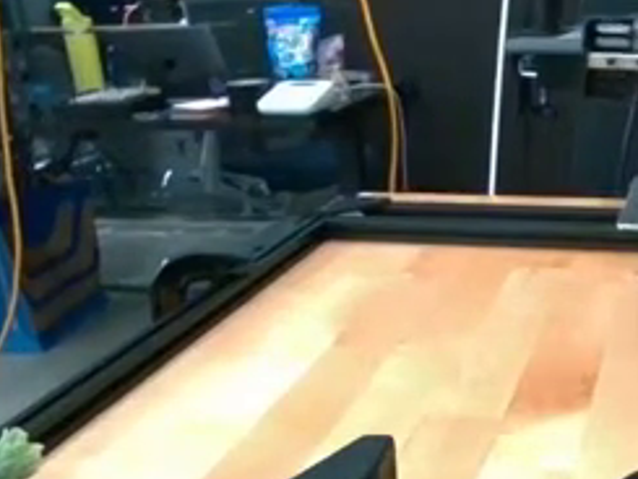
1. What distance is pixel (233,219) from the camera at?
144.0in from the camera.
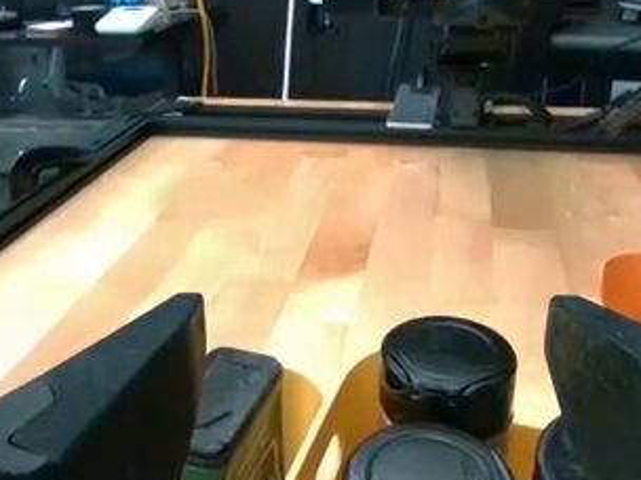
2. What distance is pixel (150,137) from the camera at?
31.1in from the camera.
